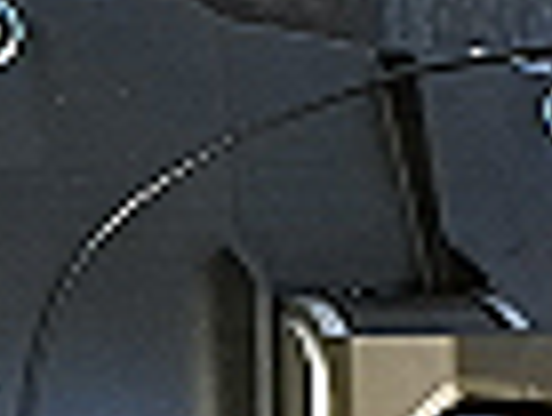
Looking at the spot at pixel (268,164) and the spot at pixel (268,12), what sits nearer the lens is the spot at pixel (268,164).
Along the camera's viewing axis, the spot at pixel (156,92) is 53 cm out.
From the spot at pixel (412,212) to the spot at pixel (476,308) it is 15 cm.
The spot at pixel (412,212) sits 63 cm from the camera.
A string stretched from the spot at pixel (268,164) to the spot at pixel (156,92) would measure 11 cm.
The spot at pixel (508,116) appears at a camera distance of 69 cm.
